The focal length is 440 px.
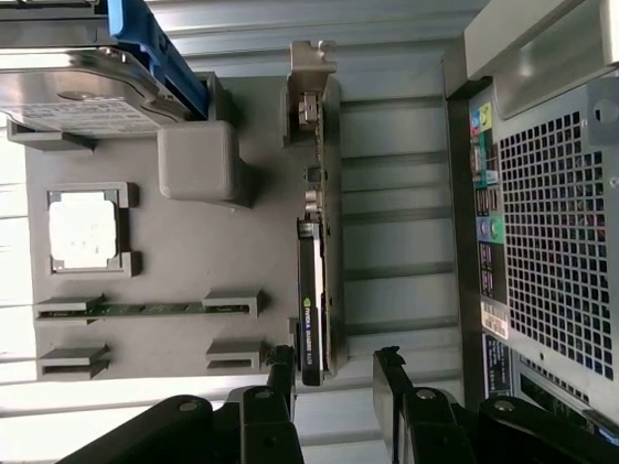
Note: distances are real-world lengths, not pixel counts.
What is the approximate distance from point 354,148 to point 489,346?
0.166m

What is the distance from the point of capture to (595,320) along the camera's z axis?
0.594 feet

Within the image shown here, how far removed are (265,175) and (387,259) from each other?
10.5 centimetres

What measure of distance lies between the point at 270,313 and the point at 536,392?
0.178 metres

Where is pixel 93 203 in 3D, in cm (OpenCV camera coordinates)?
(-14.3, -1.9, 28.6)

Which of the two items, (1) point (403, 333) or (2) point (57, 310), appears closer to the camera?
(2) point (57, 310)

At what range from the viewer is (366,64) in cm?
30.6

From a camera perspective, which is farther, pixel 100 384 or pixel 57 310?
pixel 100 384

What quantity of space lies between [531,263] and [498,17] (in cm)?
12.7

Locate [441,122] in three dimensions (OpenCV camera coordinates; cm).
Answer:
(9.4, -7.8, 30.7)

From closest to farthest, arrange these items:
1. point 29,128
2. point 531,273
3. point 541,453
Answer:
point 541,453
point 531,273
point 29,128

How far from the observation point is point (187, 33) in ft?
1.003

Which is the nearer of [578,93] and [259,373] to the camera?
[578,93]

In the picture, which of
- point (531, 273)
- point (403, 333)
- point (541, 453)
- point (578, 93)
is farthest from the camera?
point (403, 333)

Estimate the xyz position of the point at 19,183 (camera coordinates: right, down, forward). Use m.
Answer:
(-0.207, -0.035, 0.308)

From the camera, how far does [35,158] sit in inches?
11.76

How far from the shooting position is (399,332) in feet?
1.024

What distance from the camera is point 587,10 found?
0.165 meters

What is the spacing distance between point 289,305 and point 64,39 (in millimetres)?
209

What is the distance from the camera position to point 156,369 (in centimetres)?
30.6

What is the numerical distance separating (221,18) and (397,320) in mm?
249

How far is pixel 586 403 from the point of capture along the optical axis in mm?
189

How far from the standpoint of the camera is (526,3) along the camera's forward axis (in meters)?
0.184
